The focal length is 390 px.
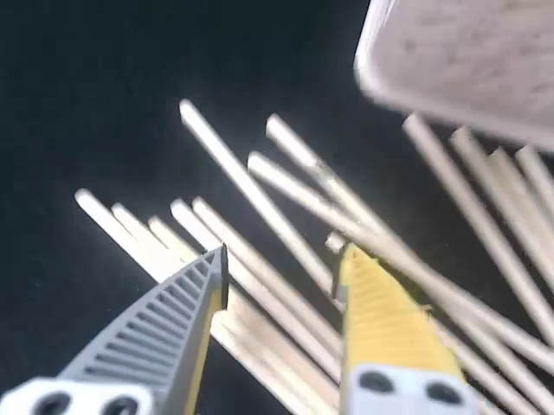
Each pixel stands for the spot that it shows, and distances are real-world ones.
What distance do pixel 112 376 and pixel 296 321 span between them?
0.293 ft

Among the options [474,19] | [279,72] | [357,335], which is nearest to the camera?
[357,335]

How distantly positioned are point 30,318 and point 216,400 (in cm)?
7.8

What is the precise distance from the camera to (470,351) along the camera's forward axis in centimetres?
15.8

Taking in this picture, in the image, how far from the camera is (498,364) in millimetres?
157

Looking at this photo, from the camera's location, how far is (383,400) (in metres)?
0.072

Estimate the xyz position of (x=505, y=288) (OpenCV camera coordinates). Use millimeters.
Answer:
(98, 35, 163)

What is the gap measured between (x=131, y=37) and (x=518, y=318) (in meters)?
0.204

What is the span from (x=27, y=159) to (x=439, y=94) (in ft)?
0.567

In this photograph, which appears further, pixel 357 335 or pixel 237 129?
pixel 237 129

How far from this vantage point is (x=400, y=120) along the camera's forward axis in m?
0.175

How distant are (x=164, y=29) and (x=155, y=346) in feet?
0.474

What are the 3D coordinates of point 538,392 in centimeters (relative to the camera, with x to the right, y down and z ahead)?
(10.9, 7.6, 15.6)

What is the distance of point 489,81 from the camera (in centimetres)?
14.5

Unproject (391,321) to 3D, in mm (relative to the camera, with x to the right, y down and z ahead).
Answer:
(31, 29, 98)

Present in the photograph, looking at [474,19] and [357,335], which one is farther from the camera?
[474,19]

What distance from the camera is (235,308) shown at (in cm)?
15.7

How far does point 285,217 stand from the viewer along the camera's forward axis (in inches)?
6.49

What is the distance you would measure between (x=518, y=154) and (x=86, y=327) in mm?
194

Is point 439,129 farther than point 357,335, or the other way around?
point 439,129

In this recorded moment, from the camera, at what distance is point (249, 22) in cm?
18.2

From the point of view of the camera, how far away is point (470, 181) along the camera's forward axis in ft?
0.560

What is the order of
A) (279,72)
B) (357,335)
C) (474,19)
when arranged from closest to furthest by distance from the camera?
(357,335), (474,19), (279,72)
